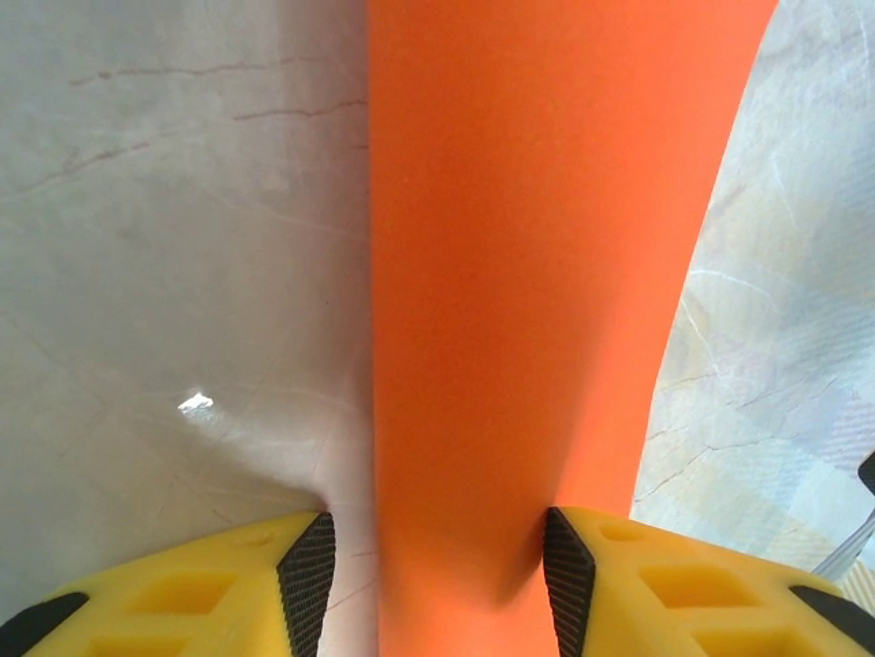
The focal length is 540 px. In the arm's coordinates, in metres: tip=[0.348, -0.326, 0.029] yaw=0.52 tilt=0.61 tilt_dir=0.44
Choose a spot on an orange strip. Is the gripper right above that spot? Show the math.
Orange strip: at (518, 274)
Spot straight below the gripper: (424, 522)
Gap right in the image ≈ 0.018 m
Gap up in the image ≈ 0.043 m
Image right, in the arm's axes = (cos(yaw), sin(yaw)) = (cos(0.52), sin(0.52)) = (0.868, 0.497)
Image up, in the arm's axes = (-sin(yaw), cos(yaw)) = (-0.497, 0.868)
Move = gap right × image right + gap up × image up = 0.018 × (0.868, 0.497) + 0.043 × (-0.497, 0.868) = (-0.006, 0.046) m
Goal = tip + move = (0.348, -0.326) + (-0.006, 0.046) = (0.342, -0.280) m
Length of the move = √((-0.006)² + 0.046²) = 0.046 m
Lined up (within 0.02 m)? 0.046 ≥ 0.02, so no
